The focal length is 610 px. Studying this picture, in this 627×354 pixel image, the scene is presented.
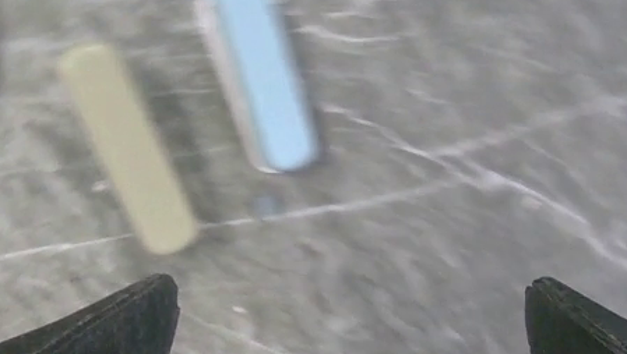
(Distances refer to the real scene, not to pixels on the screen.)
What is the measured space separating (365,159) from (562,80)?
0.16 metres

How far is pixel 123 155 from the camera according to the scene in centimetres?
30.6

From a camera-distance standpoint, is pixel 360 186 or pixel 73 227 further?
pixel 360 186

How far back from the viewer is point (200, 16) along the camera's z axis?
0.35m

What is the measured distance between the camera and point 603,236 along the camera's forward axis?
1.349ft

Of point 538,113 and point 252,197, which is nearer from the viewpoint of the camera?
point 252,197

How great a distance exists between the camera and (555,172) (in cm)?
40.5

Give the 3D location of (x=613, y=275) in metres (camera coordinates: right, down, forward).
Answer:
(0.215, 0.070, 0.411)

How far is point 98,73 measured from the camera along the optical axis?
301 mm

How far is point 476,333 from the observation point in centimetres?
37.9

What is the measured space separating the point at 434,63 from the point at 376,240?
0.395 feet

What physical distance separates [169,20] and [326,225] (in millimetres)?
144

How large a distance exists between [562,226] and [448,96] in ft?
0.40

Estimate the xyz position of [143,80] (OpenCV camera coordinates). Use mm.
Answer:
(-91, -52, 341)

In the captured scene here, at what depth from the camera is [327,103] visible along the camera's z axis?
14.42 inches

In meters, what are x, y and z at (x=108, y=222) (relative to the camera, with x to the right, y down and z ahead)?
(-0.107, 0.024, 0.329)

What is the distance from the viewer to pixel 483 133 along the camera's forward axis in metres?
0.39

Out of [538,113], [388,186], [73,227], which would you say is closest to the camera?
[73,227]

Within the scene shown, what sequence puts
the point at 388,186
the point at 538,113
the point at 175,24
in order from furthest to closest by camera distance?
the point at 538,113 > the point at 388,186 > the point at 175,24

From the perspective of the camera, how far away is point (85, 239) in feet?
1.07

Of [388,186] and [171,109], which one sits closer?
[171,109]

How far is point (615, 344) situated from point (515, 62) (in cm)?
34.3

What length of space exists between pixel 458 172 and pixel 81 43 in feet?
0.75
